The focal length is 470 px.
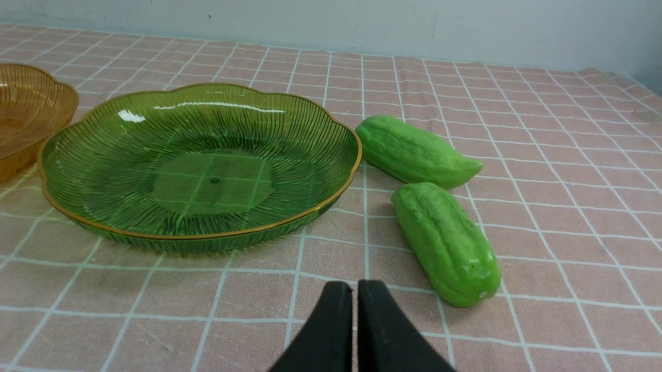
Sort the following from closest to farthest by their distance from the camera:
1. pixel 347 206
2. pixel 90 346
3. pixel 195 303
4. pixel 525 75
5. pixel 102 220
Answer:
pixel 90 346, pixel 195 303, pixel 102 220, pixel 347 206, pixel 525 75

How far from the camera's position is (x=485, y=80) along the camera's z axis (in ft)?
2.242

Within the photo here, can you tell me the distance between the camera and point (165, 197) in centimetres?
38.9

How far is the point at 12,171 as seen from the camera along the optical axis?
1.265 ft

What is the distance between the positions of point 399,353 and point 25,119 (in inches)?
20.26

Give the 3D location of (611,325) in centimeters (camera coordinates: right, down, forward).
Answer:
(17.9, 8.7, 31.2)

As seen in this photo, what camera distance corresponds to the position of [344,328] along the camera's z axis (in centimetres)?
9.1

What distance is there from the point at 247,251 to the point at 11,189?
20.6cm

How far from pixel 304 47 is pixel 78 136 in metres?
0.427

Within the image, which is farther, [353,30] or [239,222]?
[353,30]

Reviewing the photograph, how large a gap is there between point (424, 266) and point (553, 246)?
0.410 feet

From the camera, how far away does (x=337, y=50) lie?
746 mm

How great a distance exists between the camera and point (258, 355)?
271 mm

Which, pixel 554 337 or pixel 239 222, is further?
pixel 239 222

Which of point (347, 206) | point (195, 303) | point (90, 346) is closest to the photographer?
point (90, 346)

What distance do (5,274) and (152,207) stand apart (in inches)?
4.17

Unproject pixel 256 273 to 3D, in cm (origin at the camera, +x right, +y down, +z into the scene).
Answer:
(-5.8, 5.4, 32.2)

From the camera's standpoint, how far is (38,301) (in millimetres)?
292

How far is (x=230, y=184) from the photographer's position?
0.414m

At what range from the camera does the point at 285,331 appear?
285mm

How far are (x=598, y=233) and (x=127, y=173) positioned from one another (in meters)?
0.404

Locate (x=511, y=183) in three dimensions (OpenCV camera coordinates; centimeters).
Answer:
(16.4, -1.0, 45.3)
